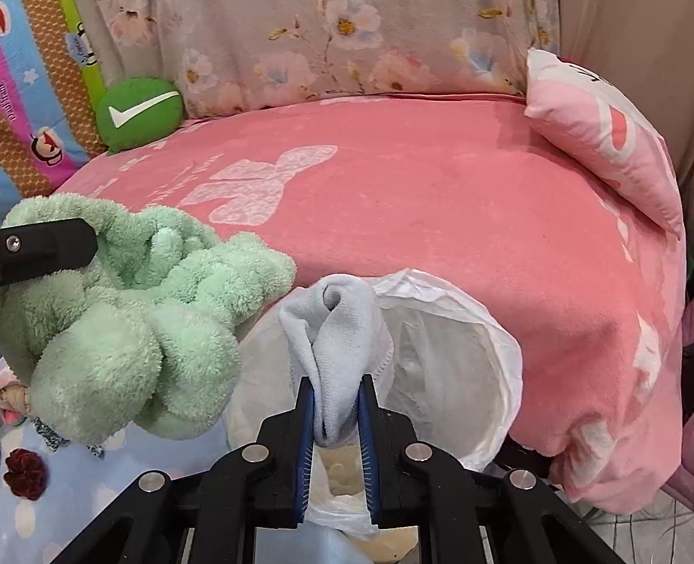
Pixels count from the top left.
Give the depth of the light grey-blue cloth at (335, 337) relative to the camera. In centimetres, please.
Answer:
11.9
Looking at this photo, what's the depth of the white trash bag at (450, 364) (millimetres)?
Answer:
349
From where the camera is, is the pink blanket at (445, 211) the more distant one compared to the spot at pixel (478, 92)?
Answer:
No
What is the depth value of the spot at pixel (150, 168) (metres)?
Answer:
0.748
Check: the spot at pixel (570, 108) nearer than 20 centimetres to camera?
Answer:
No
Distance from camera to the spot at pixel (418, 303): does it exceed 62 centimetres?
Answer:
No
